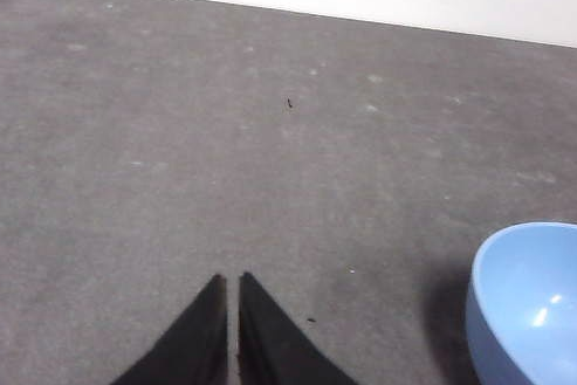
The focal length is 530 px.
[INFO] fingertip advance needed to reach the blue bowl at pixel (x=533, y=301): 13 centimetres
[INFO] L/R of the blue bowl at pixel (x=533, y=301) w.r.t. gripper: right
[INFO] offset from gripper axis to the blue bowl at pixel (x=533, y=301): 15 centimetres to the right / 9 centimetres down
